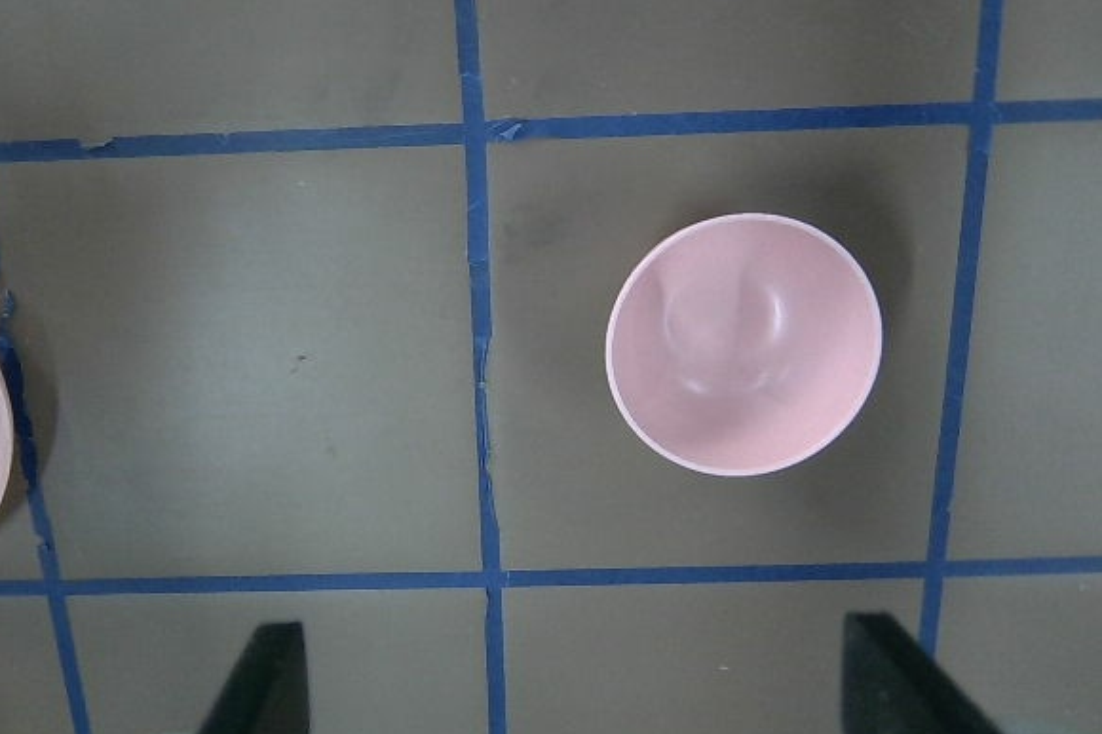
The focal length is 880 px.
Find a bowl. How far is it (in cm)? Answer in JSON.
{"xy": [745, 343], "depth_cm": 43.8}
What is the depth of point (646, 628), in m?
0.488
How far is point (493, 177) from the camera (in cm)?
42.6
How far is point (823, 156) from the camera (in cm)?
42.0
